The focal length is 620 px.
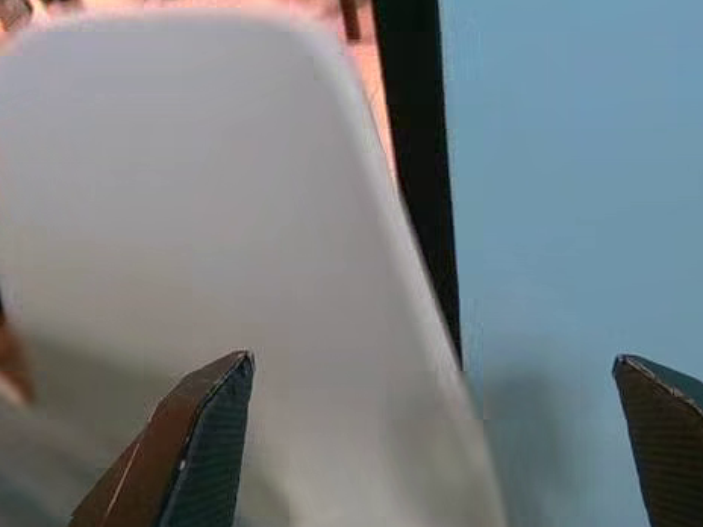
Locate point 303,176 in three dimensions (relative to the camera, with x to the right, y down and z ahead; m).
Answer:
(-0.023, -0.042, 0.306)

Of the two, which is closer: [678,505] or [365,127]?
[678,505]

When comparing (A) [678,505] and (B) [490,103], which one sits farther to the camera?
(B) [490,103]

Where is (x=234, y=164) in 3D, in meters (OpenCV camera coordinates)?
(-0.060, -0.050, 0.323)

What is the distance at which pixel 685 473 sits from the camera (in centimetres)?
8.4

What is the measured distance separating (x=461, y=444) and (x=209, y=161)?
0.21 metres

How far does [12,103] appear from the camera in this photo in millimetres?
367

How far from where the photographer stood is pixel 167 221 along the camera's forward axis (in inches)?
14.15

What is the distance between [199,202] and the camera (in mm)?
343

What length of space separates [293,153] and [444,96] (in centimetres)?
8.1

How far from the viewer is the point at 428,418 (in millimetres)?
334

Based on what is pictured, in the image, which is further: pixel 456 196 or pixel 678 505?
pixel 456 196

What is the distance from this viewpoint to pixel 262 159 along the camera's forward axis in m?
0.31

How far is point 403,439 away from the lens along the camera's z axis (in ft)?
1.14

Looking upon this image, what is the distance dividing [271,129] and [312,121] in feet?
0.08

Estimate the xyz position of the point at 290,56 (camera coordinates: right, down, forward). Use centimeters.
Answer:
(-2.7, -9.4, 28.7)

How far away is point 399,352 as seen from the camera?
0.32 m

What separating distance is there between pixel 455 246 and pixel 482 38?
0.333 feet

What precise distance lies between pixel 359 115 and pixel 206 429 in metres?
0.22

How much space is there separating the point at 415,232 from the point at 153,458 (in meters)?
0.24

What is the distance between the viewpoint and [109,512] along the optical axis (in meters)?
0.07
